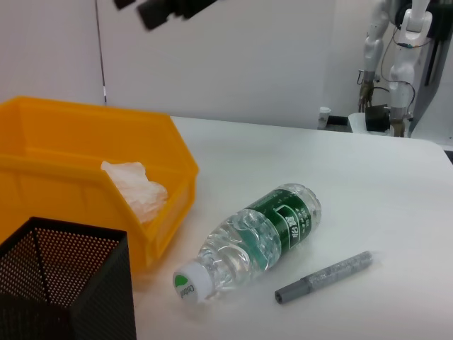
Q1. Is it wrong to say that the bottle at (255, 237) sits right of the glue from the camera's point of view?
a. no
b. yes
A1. b. yes

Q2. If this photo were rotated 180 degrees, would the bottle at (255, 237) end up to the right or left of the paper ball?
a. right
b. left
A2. b. left

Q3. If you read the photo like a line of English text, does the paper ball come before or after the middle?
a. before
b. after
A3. a. before

